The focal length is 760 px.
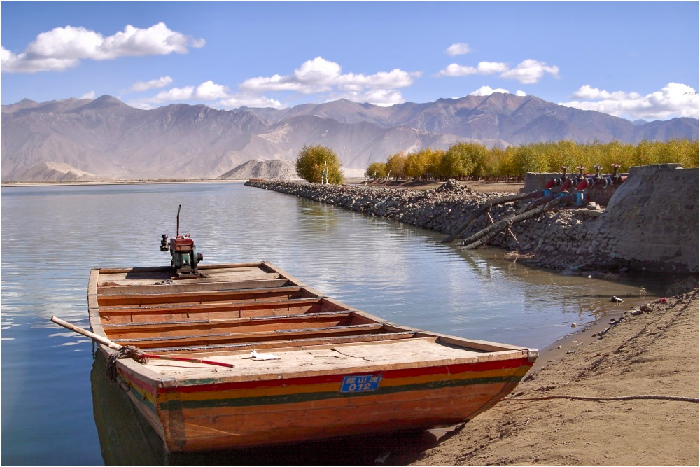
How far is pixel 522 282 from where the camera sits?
18.3 m

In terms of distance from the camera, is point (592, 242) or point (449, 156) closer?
point (592, 242)

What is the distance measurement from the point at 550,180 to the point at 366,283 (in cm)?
1353

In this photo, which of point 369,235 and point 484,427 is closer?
point 484,427

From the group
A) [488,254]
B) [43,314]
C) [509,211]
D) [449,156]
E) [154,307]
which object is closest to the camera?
[154,307]

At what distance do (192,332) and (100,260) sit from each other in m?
14.3

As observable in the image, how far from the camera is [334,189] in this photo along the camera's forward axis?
249ft

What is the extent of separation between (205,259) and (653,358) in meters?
16.9

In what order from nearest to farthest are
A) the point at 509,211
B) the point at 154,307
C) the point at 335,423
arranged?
the point at 335,423 < the point at 154,307 < the point at 509,211

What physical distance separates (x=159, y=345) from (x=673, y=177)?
14928mm

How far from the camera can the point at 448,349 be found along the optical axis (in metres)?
7.17

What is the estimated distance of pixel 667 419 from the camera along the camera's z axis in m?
5.85

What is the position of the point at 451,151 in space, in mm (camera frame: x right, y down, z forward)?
(10408, -8427, 77812)

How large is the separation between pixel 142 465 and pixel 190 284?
475 cm

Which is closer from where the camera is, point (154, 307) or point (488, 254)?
point (154, 307)

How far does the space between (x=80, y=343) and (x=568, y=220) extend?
15.6 metres

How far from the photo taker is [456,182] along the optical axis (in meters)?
49.7

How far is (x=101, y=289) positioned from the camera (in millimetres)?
11555

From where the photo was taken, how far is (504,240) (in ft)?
85.5

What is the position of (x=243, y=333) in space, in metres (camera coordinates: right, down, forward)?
(-1.18, 1.11, 8.38)

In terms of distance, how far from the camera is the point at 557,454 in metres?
5.44

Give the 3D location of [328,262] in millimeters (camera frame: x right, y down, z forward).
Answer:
(-612, 843, 21688)

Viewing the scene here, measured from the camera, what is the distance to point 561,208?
2503 cm
